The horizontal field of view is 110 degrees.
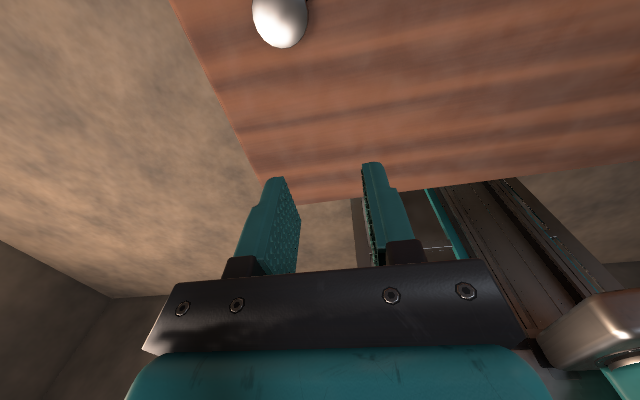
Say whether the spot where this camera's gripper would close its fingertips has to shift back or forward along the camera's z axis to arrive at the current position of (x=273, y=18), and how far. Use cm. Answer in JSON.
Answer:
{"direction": "forward", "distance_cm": 8.8}

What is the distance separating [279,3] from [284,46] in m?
0.035

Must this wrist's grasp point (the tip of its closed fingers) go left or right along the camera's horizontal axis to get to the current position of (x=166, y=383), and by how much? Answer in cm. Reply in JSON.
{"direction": "left", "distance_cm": 4.1}

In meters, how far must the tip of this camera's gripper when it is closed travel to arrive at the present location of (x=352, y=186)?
0.252

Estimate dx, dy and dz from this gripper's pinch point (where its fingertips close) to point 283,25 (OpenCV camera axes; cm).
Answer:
(-4.1, -16.9, 9.2)

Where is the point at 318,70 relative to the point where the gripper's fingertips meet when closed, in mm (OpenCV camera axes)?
(-6, -147, 129)

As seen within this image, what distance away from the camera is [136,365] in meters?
1.933

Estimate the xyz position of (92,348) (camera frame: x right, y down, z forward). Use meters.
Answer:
(-2.144, 1.399, 2.129)

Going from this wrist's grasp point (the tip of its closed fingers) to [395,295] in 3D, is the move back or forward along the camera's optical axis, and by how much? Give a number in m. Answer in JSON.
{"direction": "back", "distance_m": 0.073}

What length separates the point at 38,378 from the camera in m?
1.894

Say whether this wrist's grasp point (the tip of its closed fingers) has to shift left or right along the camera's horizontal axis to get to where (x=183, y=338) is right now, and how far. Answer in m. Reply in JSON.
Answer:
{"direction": "left", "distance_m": 0.042}

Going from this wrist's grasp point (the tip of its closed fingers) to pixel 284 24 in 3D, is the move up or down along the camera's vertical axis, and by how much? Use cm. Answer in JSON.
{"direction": "up", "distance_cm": 17.0}

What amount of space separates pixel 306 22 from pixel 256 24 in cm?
5.0

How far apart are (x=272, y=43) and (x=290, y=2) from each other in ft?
0.129

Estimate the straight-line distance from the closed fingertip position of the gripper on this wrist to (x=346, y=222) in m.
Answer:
1.410

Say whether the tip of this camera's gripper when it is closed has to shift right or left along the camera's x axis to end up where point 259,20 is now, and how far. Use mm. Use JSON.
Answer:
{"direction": "left", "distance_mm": 64}

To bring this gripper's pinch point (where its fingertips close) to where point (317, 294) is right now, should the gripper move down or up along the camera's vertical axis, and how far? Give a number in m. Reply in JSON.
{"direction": "down", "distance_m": 0.029}

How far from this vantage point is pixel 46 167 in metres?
1.279

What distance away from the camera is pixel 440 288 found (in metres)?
0.057

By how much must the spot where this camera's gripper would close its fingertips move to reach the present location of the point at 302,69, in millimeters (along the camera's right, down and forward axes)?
(-25, -148, 129)
